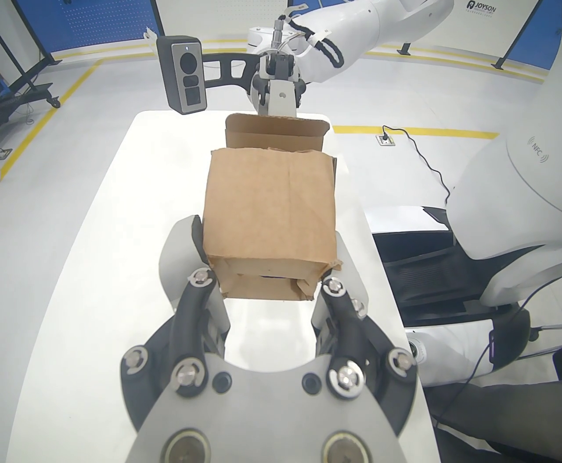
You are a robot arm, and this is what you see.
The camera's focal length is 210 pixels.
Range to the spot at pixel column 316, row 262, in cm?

10.3cm

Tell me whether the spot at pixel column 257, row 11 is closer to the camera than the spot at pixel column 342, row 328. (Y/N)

N

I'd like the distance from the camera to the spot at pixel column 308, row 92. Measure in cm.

193.9cm

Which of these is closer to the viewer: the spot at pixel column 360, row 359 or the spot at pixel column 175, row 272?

The spot at pixel column 360, row 359

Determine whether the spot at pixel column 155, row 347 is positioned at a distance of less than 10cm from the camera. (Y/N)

Y

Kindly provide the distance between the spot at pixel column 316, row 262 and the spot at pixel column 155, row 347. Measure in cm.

7.6cm

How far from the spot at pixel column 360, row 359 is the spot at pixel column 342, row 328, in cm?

1.2cm

